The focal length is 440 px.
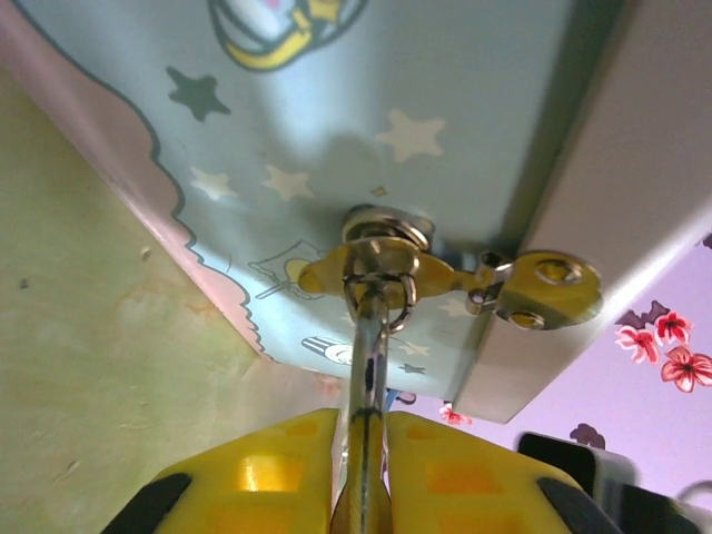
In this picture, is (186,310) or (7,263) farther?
(186,310)

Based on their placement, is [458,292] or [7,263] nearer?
[7,263]

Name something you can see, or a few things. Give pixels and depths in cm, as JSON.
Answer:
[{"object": "tin", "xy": [333, 134], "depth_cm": 5.1}, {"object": "hasp", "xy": [383, 267], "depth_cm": 6.5}]

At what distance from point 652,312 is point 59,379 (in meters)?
0.689

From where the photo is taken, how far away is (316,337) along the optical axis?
10.8 centimetres

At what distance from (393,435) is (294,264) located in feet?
0.113

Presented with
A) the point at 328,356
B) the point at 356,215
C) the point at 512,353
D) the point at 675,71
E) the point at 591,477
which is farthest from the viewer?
the point at 591,477

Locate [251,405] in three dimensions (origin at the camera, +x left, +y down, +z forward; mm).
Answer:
(32, 43, 134)

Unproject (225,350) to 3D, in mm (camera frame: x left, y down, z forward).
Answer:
(33, 21, 111)

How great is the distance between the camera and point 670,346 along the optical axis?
1.877 ft

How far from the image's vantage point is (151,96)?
0.051 metres

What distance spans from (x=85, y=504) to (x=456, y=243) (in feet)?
0.243

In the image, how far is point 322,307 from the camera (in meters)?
0.091

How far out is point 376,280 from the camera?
0.221ft

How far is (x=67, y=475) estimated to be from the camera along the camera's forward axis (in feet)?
0.220

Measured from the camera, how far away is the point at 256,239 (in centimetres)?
7.3

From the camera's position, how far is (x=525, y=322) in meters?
0.070
